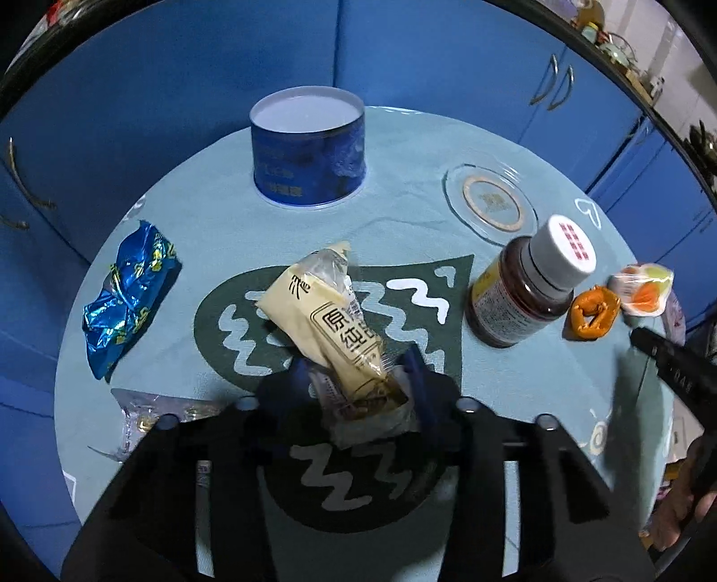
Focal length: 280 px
- farther from viewpoint the white cap located at (562, 252) vs the blue tin located at (309, 148): The blue tin.
- farther from viewpoint the spot at (528, 389) vs the round teal table located at (403, 215): The round teal table located at (403, 215).
- farther from viewpoint the spot at (429, 519) vs the spot at (497, 182): The spot at (497, 182).
- farther from viewpoint the spot at (430, 441) vs the blue foil wrapper located at (130, 300): The blue foil wrapper located at (130, 300).
- farther from viewpoint the spot at (324, 152) vs the cream bread wrapper located at (332, 323): The spot at (324, 152).
- the spot at (133, 301) depth: 0.109 m.
